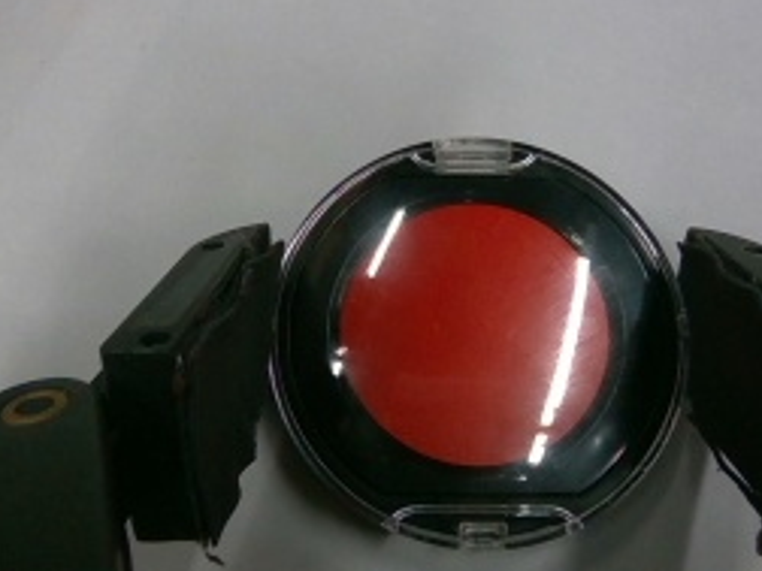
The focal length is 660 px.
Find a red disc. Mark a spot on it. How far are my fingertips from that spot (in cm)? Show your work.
Where the fingertips would meet: at (474, 292), depth ~ 11.2 cm
Red disc: at (473, 321), depth ~ 8.6 cm
Forward = object depth - fingertip depth = 8.6 - 11.2 = -2.6 cm
Right of the fingertips ~ -0.3 cm
Down from the fingertips ~ 0.2 cm
Distance = sqrt(forward**2 + right**2 + down**2) = sqrt((-2.6)**2 + (-0.3)**2 + 0.2**2) = 2.6 cm
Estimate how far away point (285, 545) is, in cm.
9.2
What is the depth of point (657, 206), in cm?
11.1
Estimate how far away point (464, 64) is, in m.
0.122
